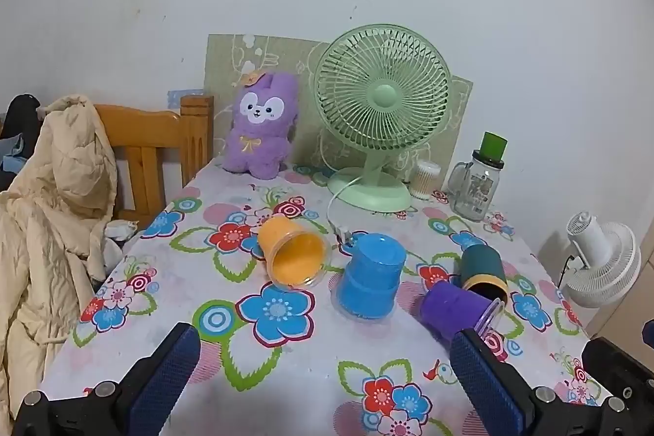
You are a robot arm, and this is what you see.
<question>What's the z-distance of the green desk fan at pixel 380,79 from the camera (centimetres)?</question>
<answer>roughly 38.5cm</answer>
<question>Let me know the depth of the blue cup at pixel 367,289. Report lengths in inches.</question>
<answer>roughly 11.8in</answer>
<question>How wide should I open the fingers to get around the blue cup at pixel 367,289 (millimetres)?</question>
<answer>roughly 58mm</answer>
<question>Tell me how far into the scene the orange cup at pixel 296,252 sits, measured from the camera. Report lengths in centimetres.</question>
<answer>roughly 38.1cm</answer>
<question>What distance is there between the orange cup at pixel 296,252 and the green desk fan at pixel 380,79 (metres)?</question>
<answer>roughly 0.273m</answer>
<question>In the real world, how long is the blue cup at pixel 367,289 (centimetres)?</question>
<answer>roughly 9.1cm</answer>
